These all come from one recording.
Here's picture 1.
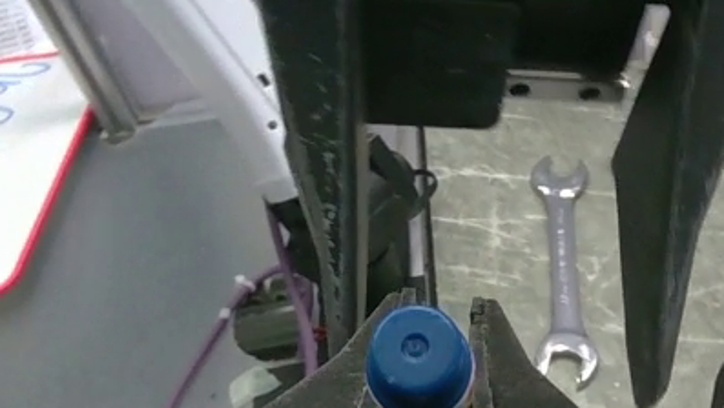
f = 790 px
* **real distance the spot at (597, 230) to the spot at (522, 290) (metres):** 0.083
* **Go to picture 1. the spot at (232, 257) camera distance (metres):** 0.676
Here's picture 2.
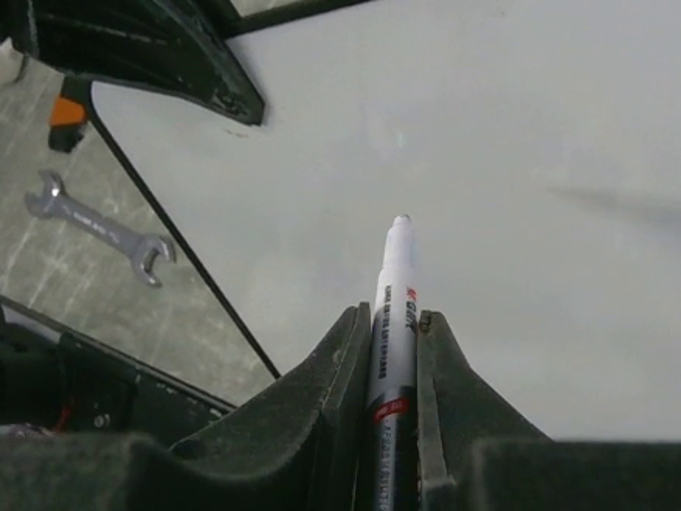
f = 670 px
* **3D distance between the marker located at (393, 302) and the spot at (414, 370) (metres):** 0.024
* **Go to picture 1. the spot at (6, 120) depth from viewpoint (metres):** 0.871
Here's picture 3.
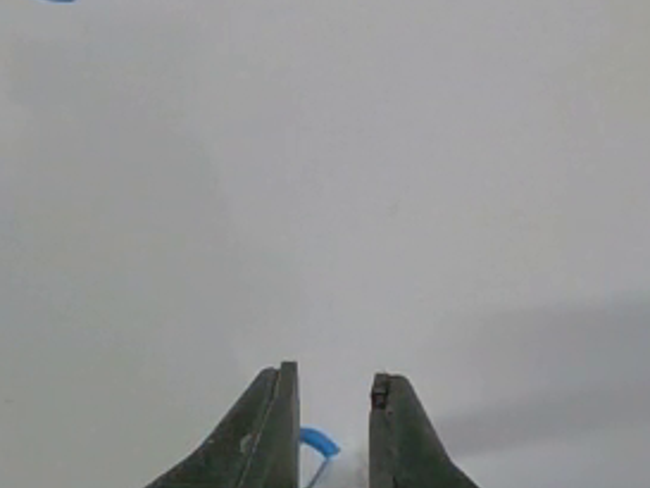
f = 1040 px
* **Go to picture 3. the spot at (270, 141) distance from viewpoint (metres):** 0.185
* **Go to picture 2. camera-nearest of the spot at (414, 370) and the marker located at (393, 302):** spot at (414, 370)
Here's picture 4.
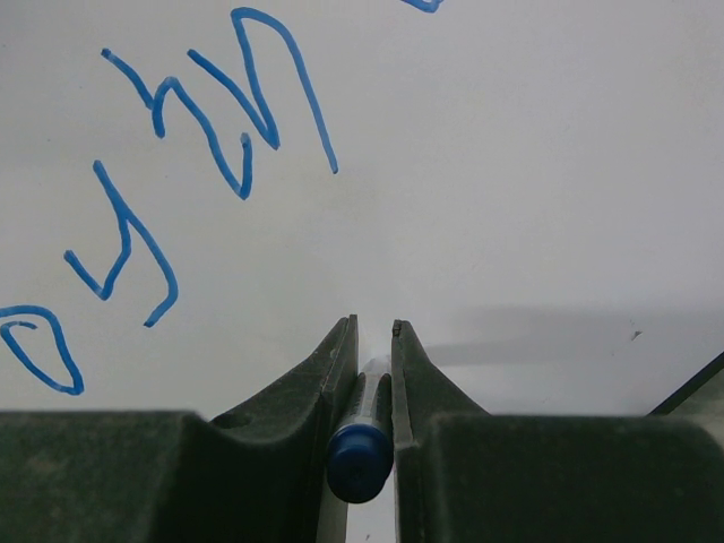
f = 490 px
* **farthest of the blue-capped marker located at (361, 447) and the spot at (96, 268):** spot at (96, 268)
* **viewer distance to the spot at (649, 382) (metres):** 0.205
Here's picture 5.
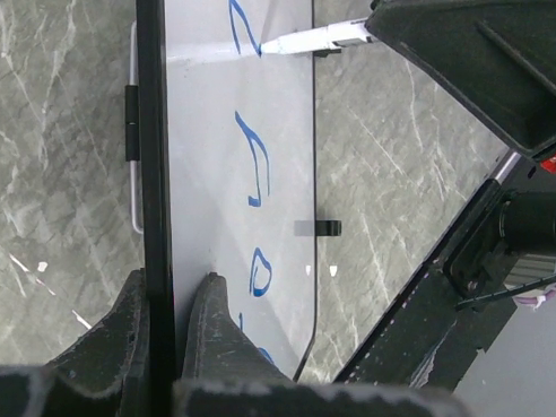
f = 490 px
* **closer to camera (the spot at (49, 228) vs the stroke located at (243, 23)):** stroke located at (243, 23)
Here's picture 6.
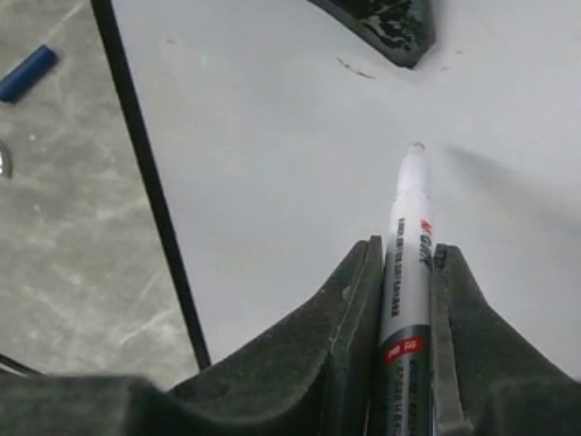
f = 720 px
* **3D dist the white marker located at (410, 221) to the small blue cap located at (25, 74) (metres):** 0.376
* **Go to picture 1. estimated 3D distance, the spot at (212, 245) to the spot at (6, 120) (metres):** 0.320
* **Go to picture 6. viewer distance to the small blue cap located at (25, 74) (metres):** 0.468
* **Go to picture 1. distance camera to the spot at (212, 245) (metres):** 0.693
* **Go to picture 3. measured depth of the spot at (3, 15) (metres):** 0.174
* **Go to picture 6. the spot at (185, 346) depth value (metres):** 0.421
